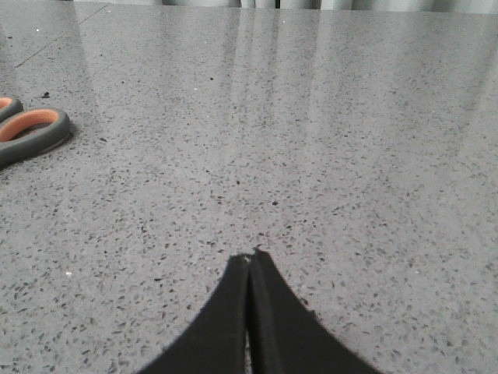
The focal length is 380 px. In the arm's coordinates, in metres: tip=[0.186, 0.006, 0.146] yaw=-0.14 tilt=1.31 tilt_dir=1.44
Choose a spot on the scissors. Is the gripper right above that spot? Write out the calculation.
Scissors: pixel (18, 148)
Going straight down, the gripper lands at: (257, 352)
Error right in the image: about -0.140 m
Error up in the image: about 0.125 m
Image right, in the arm's axes = (cos(yaw), sin(yaw)) = (cos(-0.14), sin(-0.14)) = (0.990, -0.140)
Image up, in the arm's axes = (-sin(yaw), cos(yaw)) = (0.140, 0.990)
Move = error right * image right + error up * image up = -0.140 * (0.990, -0.140) + 0.125 * (0.140, 0.990) = (-0.121, 0.143) m
Goal = tip + move = (0.186, 0.006) + (-0.121, 0.143) = (0.065, 0.149) m
Length of the move = sqrt((-0.121)^2 + 0.143^2) = 0.187 m
Lined up (within 0.02 m)? 0.187 >= 0.02, so no
